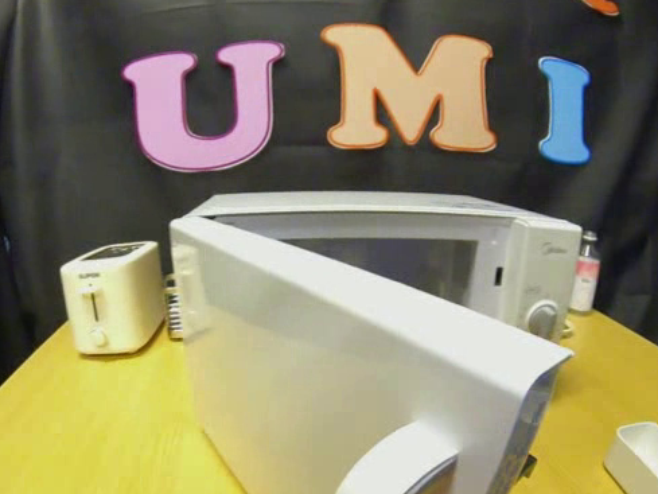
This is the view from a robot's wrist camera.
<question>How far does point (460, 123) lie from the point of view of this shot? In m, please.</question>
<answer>That's 0.786 meters.</answer>
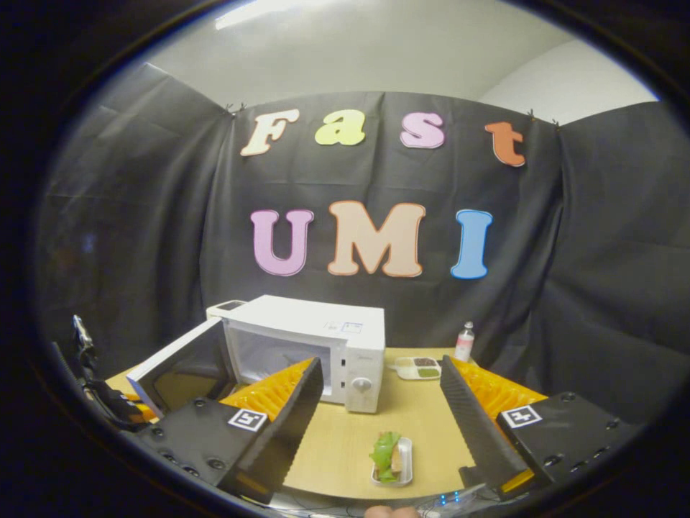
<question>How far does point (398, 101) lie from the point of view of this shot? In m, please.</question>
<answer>That's 0.827 meters.</answer>
